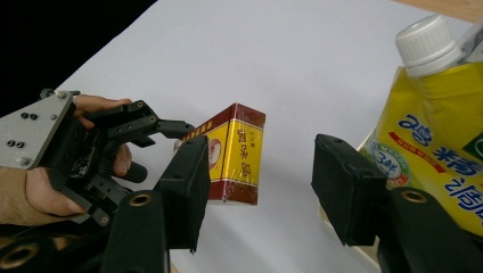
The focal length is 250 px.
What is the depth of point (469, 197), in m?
0.15
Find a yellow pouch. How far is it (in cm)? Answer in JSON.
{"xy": [423, 145], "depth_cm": 15.4}
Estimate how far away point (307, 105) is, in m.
0.35
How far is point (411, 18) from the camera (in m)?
0.37
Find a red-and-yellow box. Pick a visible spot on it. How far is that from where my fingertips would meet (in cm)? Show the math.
Where the fingertips would meet: at (260, 151), depth ≈ 11.2 cm
Red-and-yellow box: at (231, 129), depth ≈ 15.2 cm
Forward = object depth - fingertip depth = 15.2 - 11.2 = 4.0 cm
Right of the fingertips ≈ -1.5 cm
Down from the fingertips ≈ -1.1 cm
Distance = √(forward² + right² + down²) = √(4.0² + (-1.5)² + (-1.1)²) = 4.4 cm
